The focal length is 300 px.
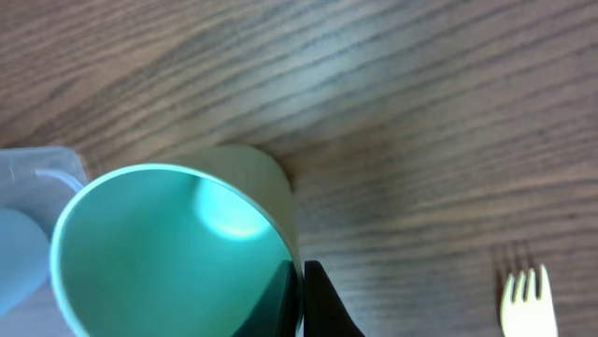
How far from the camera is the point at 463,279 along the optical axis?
0.539 feet

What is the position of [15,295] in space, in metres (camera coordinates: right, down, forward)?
(-0.158, 0.072, 0.169)

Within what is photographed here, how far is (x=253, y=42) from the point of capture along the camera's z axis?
0.156 m

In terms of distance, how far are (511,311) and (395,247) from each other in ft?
0.223

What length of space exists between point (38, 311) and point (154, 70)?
184 millimetres

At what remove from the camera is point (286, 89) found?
0.519 ft

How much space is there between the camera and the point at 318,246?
17.1 cm

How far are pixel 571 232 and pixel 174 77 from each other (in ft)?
0.730

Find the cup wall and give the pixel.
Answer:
[169, 253]

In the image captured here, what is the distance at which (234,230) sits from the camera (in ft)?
0.562

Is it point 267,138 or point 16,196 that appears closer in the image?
point 267,138

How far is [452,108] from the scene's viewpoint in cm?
14.9

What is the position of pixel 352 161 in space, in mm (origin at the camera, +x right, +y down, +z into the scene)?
(30, -3, 160)

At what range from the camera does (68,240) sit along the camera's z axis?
0.089 meters

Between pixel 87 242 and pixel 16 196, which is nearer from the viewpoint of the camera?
pixel 87 242

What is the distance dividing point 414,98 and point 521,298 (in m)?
0.120

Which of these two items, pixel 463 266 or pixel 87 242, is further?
pixel 463 266

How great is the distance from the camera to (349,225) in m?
0.167
